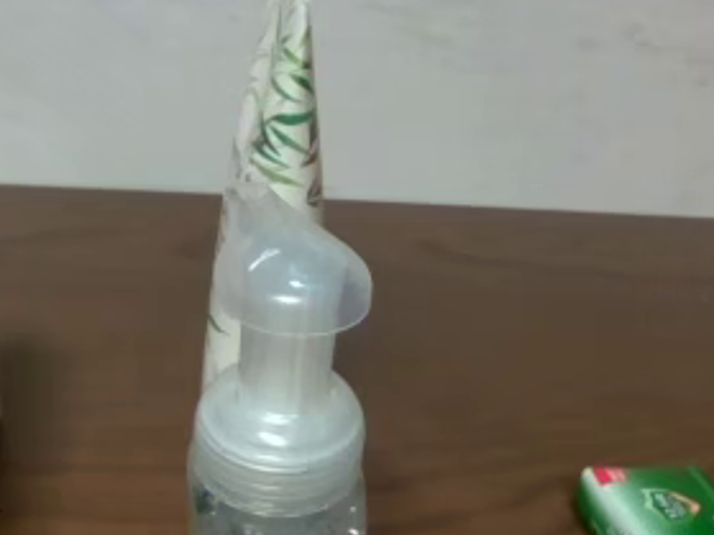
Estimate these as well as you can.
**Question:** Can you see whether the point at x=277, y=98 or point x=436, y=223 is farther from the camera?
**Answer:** Point x=436, y=223.

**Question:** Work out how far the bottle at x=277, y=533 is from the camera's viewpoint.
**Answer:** 18.4 centimeters.

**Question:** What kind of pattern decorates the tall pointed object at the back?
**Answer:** Green leaves

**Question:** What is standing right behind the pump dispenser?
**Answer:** A tall, pointed white object with a leafy print is behind the pump dispenser.

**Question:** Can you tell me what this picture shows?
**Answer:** A clear pump bottle stands on a brown wooden surface in front of a pointed, leaf-patterned object, with a green and red package at the lower right and a pale wall behind.

